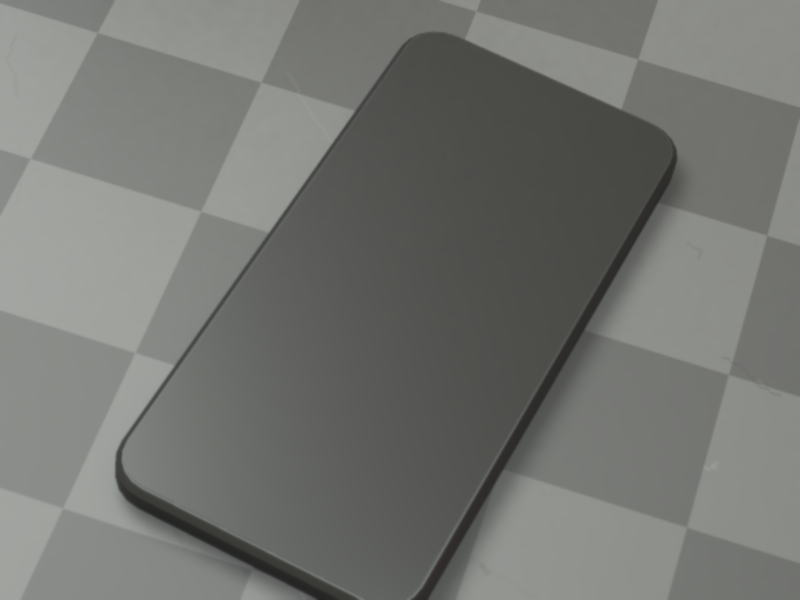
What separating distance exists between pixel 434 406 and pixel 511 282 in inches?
1.61

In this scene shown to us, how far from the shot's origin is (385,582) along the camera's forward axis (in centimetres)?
50.6

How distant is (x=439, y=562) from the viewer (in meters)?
0.51

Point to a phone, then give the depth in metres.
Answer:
(398,325), 0.546 metres

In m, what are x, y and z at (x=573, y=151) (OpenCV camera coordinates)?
(0.043, -0.037, 0.582)

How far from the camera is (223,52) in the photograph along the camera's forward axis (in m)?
0.60

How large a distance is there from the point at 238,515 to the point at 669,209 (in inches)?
5.67

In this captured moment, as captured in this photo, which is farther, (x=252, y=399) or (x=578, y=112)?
(x=578, y=112)

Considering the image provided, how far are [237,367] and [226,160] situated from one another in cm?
6.8

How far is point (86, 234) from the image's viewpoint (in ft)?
1.85

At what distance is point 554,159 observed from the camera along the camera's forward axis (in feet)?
1.90

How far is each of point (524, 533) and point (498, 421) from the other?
1.04 inches

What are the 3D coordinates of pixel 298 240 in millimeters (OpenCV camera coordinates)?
(-24, -14, 557)

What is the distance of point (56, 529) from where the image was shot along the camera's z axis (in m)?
0.52

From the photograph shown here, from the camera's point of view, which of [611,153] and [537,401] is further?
[611,153]

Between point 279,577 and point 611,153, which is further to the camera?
point 611,153

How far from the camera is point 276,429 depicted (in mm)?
526

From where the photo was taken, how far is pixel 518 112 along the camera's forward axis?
58.7 centimetres
